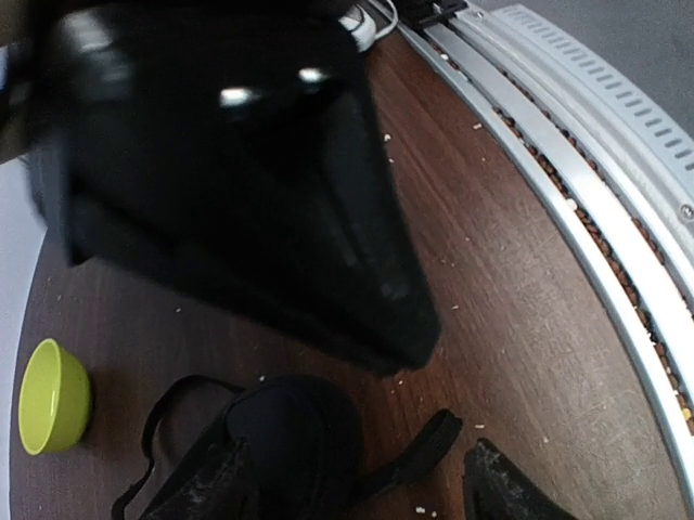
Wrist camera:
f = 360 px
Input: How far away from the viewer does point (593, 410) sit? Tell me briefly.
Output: Roughly 14.2 centimeters.
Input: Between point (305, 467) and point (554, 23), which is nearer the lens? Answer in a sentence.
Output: That's point (305, 467).
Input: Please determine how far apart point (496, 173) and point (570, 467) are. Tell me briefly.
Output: roughly 17.7 centimeters
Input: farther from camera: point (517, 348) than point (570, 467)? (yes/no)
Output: Yes
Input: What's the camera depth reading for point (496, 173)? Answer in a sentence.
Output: It's about 21.9 centimeters away.
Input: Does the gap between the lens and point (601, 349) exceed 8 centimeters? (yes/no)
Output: Yes
